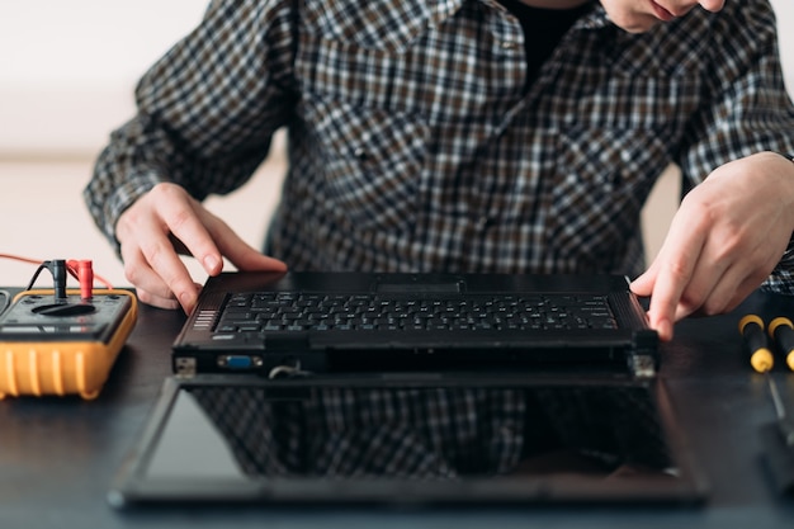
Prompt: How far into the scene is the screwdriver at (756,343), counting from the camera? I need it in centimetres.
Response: The screwdriver at (756,343) sits about 115.6 cm away.

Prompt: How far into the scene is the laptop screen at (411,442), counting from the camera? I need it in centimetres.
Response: The laptop screen at (411,442) sits about 98.8 cm away.

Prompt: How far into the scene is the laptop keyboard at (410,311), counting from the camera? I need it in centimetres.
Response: The laptop keyboard at (410,311) sits about 115.5 cm away.

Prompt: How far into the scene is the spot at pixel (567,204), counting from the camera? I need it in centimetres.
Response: The spot at pixel (567,204) sits about 154.2 cm away.

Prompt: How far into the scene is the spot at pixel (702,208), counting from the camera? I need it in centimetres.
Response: The spot at pixel (702,208) sits about 121.5 cm away.

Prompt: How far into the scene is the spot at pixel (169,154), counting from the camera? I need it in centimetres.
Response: The spot at pixel (169,154) sits about 153.0 cm away.

